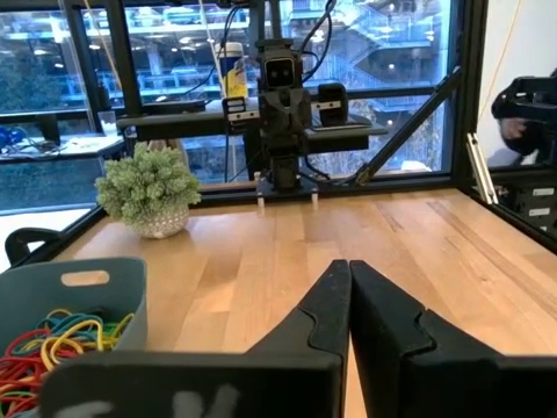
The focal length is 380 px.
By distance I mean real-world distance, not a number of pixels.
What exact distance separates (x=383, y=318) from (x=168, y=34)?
2.53 meters

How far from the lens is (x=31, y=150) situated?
1.46m

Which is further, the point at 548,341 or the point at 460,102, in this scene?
the point at 460,102

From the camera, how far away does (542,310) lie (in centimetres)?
35.9

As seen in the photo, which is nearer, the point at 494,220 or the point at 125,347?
the point at 125,347

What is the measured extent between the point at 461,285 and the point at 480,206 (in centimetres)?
29.5

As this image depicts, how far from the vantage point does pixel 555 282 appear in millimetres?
403

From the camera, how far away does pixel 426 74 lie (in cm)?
225.0

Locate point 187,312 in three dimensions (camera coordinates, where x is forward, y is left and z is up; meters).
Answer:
(0.423, 0.100, -0.115)

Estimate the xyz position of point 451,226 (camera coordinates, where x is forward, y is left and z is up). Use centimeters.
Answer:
(57.5, -27.6, -2.9)

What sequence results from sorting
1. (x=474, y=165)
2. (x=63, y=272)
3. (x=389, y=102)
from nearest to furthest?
(x=63, y=272) < (x=474, y=165) < (x=389, y=102)

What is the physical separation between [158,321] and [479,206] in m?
0.56

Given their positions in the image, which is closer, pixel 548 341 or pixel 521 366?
pixel 521 366

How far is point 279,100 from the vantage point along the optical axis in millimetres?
548

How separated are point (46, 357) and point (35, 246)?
1.143 ft

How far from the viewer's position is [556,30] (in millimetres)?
1358

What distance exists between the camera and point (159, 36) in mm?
2287

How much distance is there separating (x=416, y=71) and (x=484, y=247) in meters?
2.04

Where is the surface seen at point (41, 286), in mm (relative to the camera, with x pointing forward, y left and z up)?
(395, 236, -77)

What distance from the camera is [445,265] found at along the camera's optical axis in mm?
466

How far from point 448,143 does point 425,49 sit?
5.960ft

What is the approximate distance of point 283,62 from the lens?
1.820ft

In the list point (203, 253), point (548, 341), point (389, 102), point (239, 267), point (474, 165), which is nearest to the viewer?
point (548, 341)
